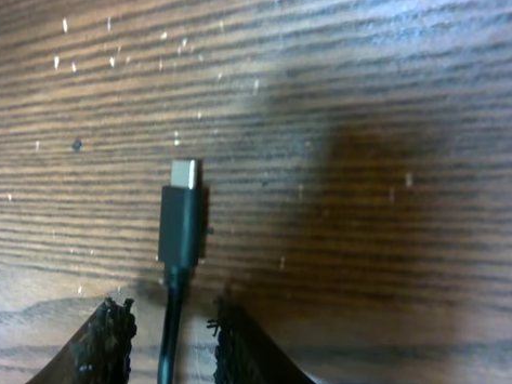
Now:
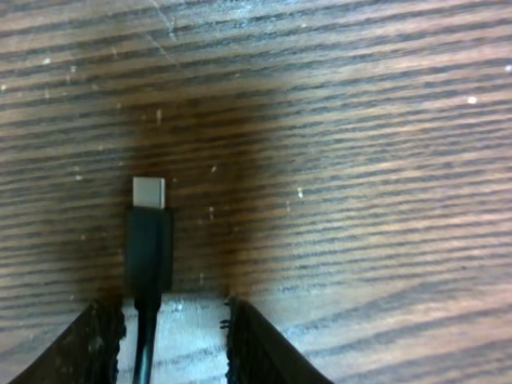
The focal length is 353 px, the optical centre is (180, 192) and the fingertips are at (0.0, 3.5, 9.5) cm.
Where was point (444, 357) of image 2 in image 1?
out of view
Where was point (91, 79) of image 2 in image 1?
[198, 51]
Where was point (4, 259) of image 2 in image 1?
[108, 211]
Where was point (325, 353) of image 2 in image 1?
out of view
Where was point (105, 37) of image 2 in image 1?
[215, 11]
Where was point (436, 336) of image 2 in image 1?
out of view
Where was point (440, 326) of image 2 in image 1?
out of view
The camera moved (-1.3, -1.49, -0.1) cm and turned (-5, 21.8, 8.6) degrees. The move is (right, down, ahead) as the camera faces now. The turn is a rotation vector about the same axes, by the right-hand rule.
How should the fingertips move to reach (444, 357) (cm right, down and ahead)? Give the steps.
Match in image 1: out of view, so can't triangulate
Estimated depth ~ 10.0 cm
Right of the camera ~ 7.6 cm
Down from the camera ~ 4.7 cm
Offset = (right, down, depth) - fingertips = (7.6, 4.7, 10.0) - (0.0, 3.5, 9.5) = (7.6, 1.2, 0.5) cm
If I closed now, would that point be between the fingertips? no
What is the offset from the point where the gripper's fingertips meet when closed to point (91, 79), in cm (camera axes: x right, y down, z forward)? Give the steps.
Match in image 1: (198, 51)
Lens distortion: small
Corrected for the turn = (198, 51) rotated by (5, -21.8, -8.6) degrees = (30, 12)
Parallax in y = 12 - 79 = -67 px
Pixels from centre = 12 - 192 = -180 px
Depth = (focal length * move down - pixels from centre * move ahead) / parallax = (353 * (-1.49) - (-180) * (-0.1)) / (-67) = (-525.97 - 18) / (-67) = -543.97 / (-67) = 8.1 cm
Right of the camera = (x - centre x) * depth / focal length = (91 - 180) * 8.1 / 353 = -2.0 cm
Down from the camera = (y - centre y) * depth / focal length = (79 - 192) * 8.1 / 353 = -2.6 cm
Offset = (right, down, depth) - fingertips = (-2.0, -2.6, 8.1) - (0.0, 3.5, 9.5) = (-2.0, -6.1, -1.4) cm
If I closed now, would that point be between the fingertips? no
